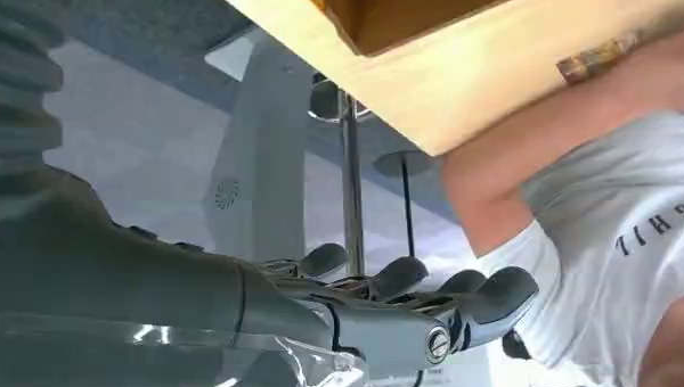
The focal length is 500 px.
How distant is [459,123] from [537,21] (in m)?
0.185

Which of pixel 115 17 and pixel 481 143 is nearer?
pixel 481 143

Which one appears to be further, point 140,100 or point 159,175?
point 159,175

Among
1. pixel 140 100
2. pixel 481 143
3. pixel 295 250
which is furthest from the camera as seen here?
pixel 140 100

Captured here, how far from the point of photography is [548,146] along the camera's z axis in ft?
1.786

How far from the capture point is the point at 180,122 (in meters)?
2.062

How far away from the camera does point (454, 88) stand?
52.0 cm

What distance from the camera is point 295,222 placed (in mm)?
1418

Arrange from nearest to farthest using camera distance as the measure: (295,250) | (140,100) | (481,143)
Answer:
(481,143) < (295,250) < (140,100)

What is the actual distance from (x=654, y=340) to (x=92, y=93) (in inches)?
73.62

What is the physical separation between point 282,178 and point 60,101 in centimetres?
102.0

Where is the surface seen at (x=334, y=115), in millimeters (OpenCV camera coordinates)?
(-27, -321, 2021)

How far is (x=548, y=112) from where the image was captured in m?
0.528

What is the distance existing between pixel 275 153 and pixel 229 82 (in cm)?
51.8

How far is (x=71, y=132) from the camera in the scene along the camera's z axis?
2.106 m

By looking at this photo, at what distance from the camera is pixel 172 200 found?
2845mm

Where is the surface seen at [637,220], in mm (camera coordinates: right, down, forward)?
(458, 42, 725)

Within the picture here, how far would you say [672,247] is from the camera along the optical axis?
69.2 centimetres

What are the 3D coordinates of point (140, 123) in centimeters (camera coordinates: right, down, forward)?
(-80.3, -28.5, 205.0)

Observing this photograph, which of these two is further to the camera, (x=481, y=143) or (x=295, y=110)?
(x=295, y=110)

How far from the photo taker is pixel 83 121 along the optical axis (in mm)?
2021

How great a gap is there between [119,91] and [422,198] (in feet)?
5.873

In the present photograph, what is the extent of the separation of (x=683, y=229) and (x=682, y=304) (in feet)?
0.394
